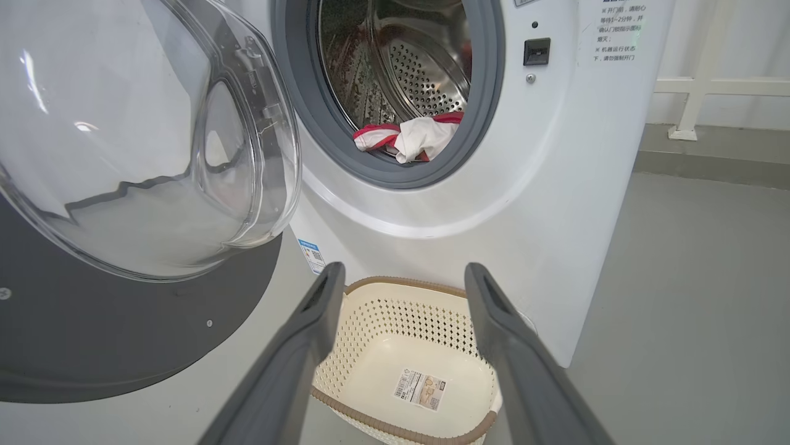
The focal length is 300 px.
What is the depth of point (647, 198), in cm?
80.2
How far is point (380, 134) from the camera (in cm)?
49.4
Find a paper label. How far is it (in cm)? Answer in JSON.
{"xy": [421, 388], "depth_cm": 53.8}
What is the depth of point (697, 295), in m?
0.549
